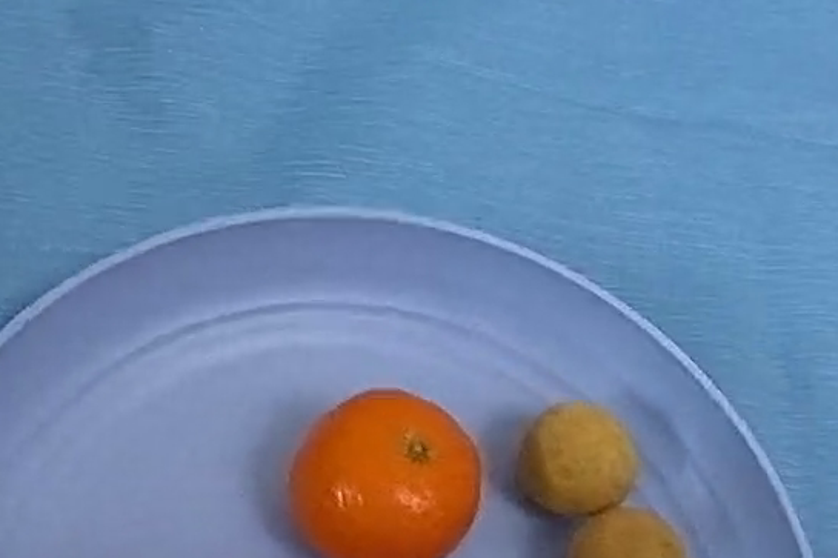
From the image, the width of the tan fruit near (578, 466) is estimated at 26 mm.
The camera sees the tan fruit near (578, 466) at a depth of 233 mm.
